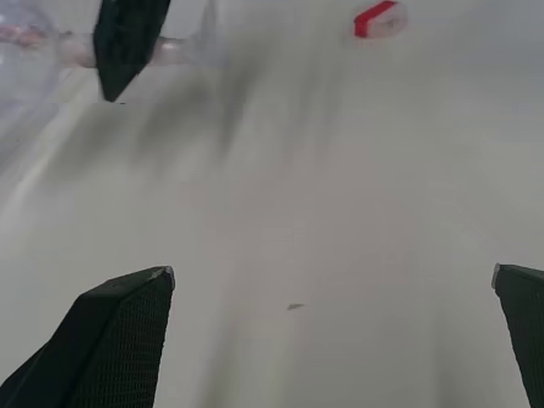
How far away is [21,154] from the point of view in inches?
13.99

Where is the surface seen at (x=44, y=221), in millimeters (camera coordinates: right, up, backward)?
(-133, -10, -290)

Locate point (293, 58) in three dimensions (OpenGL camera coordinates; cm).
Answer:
(1.6, 10.7, -36.9)

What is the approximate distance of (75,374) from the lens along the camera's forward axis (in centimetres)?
6.2

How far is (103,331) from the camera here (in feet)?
0.225

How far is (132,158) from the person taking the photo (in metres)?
0.316

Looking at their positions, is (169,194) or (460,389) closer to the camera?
(460,389)

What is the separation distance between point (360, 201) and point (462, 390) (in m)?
0.106

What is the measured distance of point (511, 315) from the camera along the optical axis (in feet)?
0.306

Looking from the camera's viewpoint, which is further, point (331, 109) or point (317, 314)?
point (331, 109)

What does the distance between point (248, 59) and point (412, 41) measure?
12.3 cm

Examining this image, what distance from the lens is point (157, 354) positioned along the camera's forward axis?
0.300 feet

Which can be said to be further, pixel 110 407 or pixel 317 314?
pixel 317 314

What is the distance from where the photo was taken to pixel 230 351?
0.192m

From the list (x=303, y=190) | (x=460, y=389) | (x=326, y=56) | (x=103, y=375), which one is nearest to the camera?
(x=103, y=375)

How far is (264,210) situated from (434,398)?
0.126m

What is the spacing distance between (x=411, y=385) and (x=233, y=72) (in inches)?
10.78

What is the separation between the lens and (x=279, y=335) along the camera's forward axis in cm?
19.2

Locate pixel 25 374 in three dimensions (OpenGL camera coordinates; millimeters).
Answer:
(-33, -23, -64)

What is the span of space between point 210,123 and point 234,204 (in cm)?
8.8

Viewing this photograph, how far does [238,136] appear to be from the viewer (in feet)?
1.009

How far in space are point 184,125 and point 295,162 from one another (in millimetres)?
96

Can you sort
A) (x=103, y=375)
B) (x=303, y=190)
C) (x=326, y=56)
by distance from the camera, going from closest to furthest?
1. (x=103, y=375)
2. (x=303, y=190)
3. (x=326, y=56)
